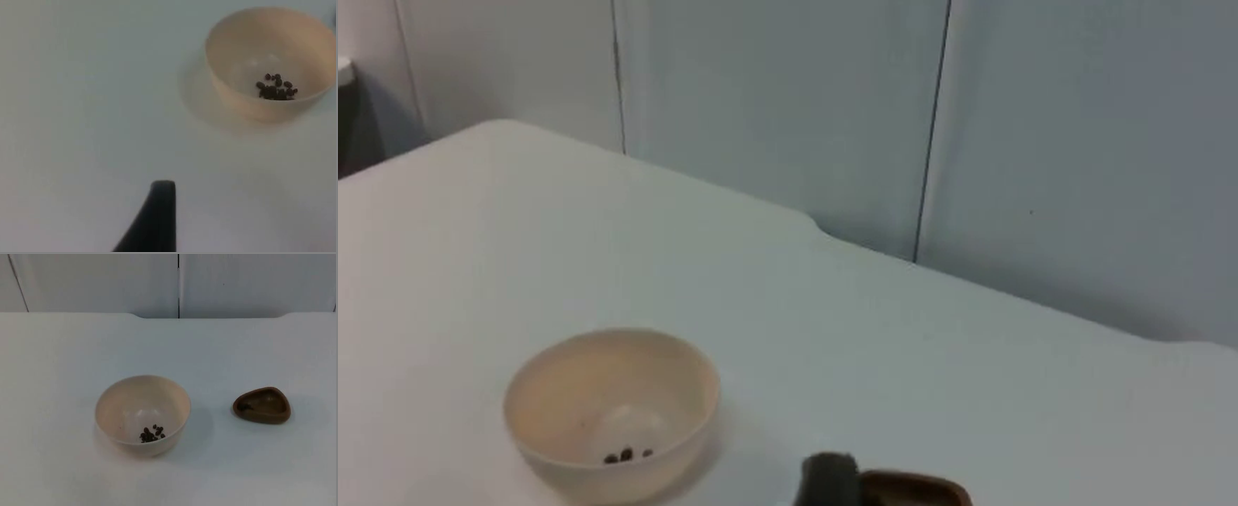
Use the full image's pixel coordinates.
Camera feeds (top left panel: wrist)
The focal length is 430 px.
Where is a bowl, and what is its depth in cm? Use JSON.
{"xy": [275, 62], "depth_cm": 53.3}
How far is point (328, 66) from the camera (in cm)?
47.5
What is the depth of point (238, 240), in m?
0.40
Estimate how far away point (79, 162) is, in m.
0.46
